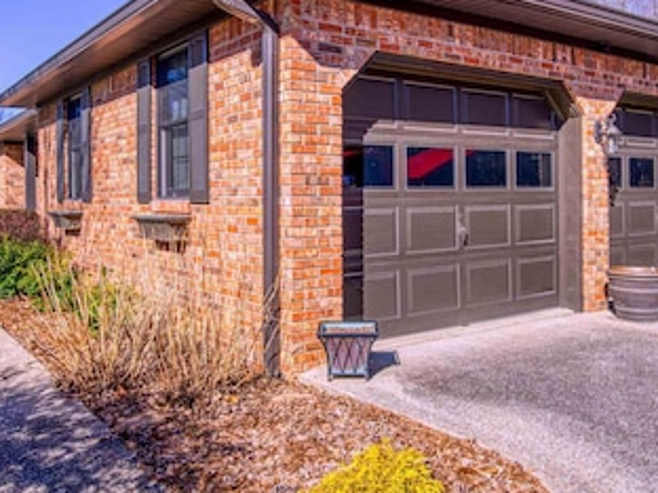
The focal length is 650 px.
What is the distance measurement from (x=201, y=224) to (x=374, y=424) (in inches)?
109

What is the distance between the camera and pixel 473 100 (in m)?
6.07

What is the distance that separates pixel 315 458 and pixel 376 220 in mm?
2522

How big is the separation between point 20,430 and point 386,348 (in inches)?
108

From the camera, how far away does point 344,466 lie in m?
3.14

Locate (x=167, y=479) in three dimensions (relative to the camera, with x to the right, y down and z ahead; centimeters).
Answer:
(-76, 110, 327)

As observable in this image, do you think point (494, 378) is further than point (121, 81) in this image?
No

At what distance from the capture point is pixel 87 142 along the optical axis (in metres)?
9.09

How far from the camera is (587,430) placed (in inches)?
141

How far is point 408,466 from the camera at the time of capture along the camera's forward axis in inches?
113

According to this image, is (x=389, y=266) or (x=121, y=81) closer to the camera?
(x=389, y=266)

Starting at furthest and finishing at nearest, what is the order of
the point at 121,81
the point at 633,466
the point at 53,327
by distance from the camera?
the point at 121,81 > the point at 53,327 > the point at 633,466

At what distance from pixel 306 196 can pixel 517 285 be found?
278cm

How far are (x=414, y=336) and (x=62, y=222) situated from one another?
6386 millimetres

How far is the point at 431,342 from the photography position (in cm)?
570

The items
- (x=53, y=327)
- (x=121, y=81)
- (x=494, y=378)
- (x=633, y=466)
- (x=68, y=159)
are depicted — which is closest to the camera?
(x=633, y=466)

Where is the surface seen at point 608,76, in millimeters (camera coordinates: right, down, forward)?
(3065, -1862, 6846)

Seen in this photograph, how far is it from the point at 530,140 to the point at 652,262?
273 cm

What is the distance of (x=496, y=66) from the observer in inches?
229

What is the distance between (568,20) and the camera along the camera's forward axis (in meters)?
5.74

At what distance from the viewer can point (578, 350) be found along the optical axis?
208 inches

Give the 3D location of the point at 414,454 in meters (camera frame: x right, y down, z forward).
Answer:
(0.39, 0.93, 2.99)

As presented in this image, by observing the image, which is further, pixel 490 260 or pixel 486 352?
pixel 490 260
